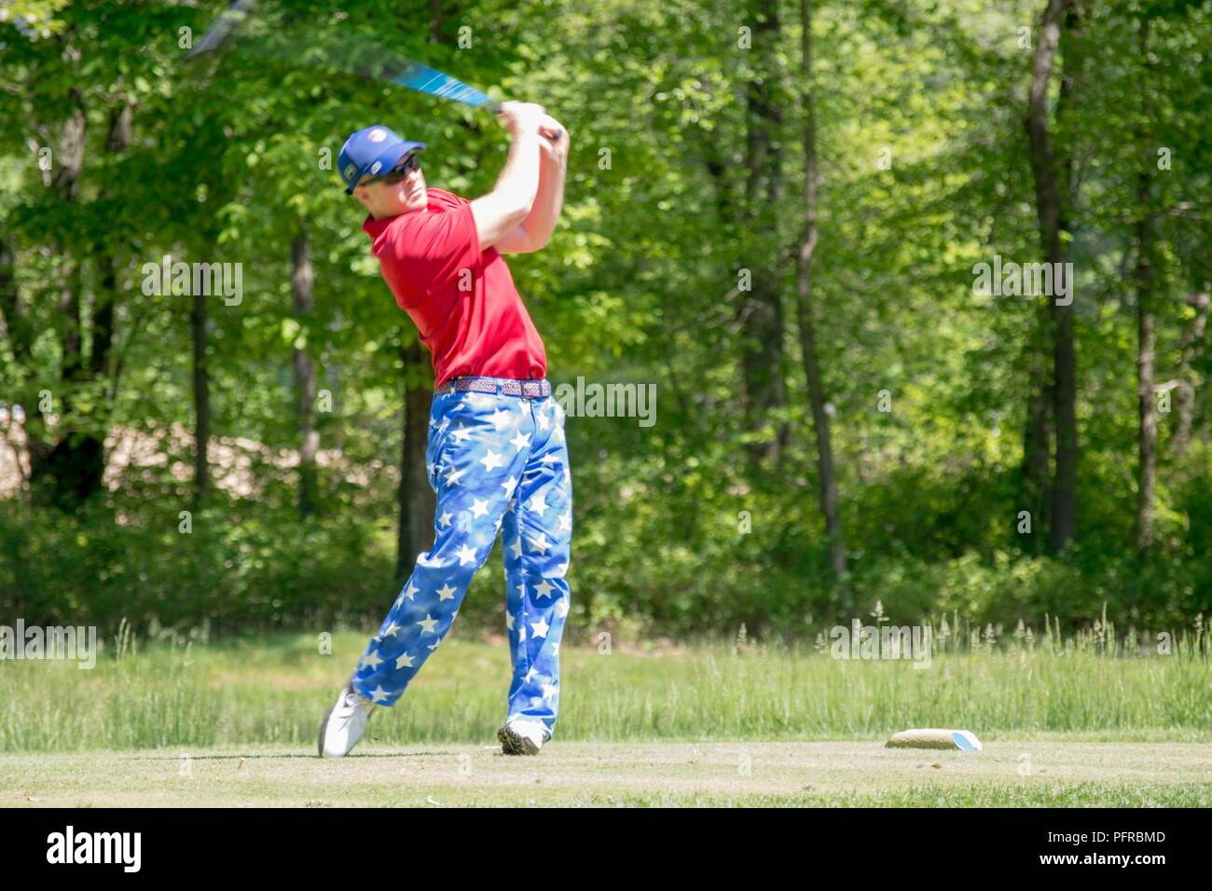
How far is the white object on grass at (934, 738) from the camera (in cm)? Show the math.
Endpoints: (888, 738), (980, 742)
True size ≈ 36.3 cm
Size in pixels = sqrt((980 - 888)^2 + (742 - 738)^2) = 92 px
Focal length ≈ 1580 px
Distance = focal length * true size / size in pixels = 1580 * 36.3 / 92 = 623.4 cm
